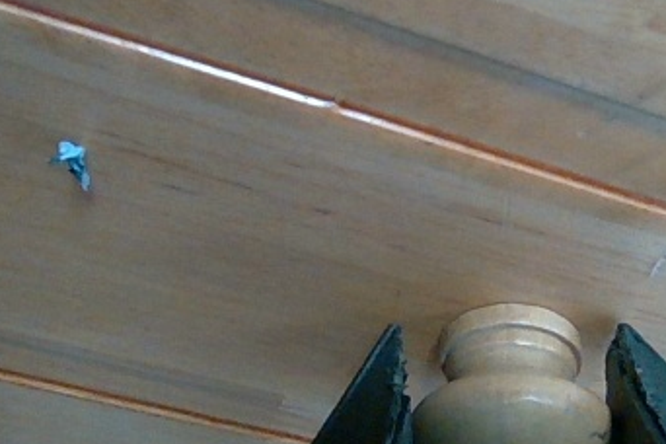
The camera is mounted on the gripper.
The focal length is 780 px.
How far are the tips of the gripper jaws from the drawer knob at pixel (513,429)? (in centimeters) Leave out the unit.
1.6
